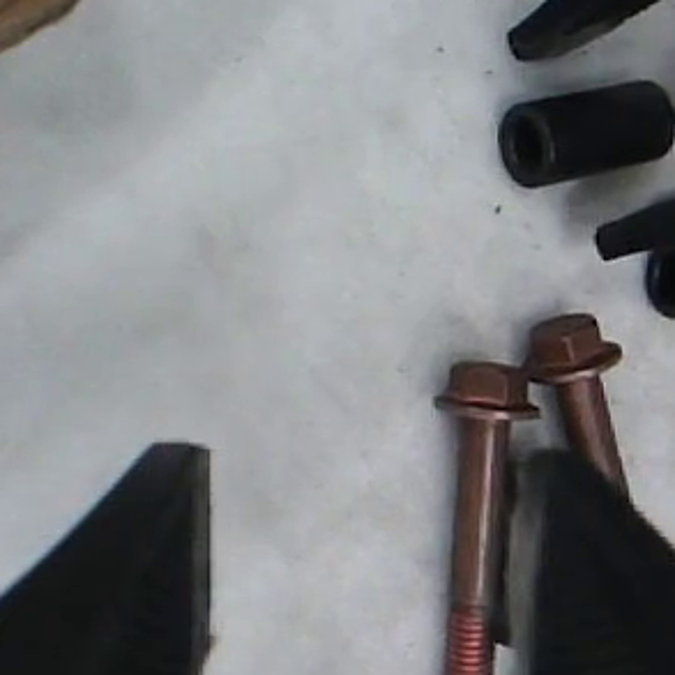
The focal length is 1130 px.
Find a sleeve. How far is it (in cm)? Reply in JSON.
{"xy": [586, 134], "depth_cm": 22.4}
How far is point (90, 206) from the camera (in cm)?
19.2
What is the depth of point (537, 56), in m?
0.231
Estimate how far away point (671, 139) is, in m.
0.236
